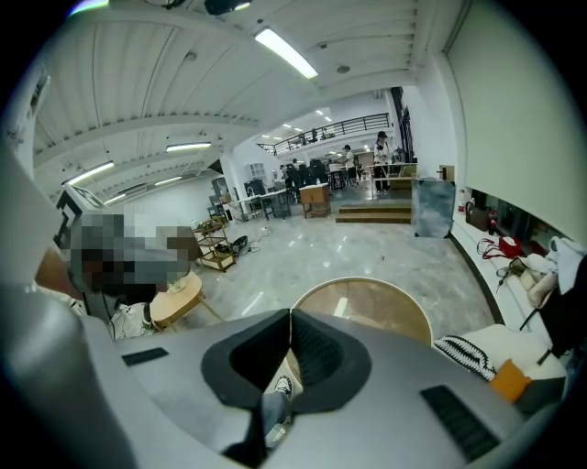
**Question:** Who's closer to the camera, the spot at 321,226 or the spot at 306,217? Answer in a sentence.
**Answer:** Measured from the camera, the closer of the spot at 321,226 and the spot at 306,217 is the spot at 321,226.

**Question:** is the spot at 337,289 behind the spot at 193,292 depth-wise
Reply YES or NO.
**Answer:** NO

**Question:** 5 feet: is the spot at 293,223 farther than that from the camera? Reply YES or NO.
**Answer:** YES

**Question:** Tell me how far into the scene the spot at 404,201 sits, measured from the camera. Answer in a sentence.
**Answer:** Judging by eye, the spot at 404,201 is 7.5 feet from the camera.

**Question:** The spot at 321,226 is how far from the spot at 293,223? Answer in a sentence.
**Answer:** The spot at 321,226 lies at a distance from the spot at 293,223 of about 2.8 feet.

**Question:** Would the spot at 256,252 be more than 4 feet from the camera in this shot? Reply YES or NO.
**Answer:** YES

